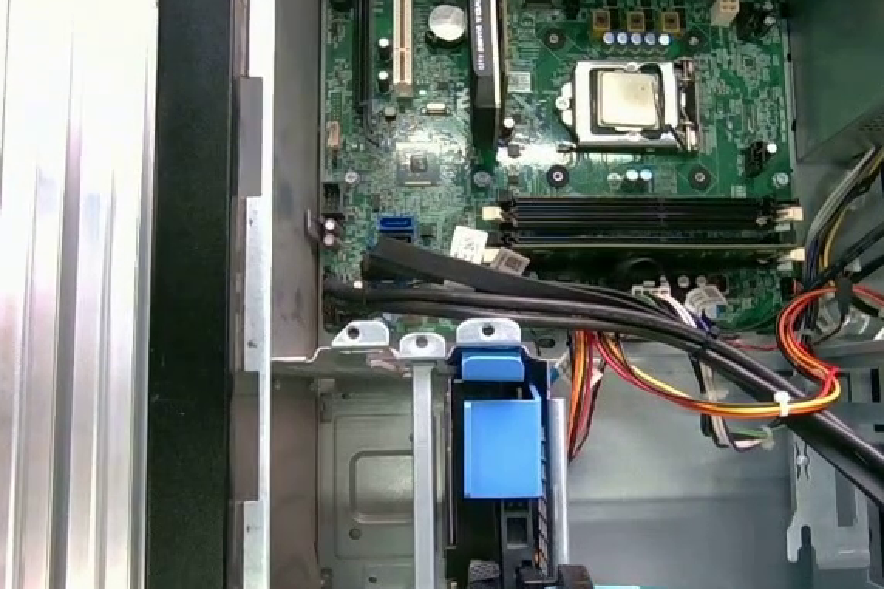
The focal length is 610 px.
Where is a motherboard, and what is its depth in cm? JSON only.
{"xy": [575, 125], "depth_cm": 31.4}
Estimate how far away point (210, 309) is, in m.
0.15
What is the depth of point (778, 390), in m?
0.23
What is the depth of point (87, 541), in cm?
30.5
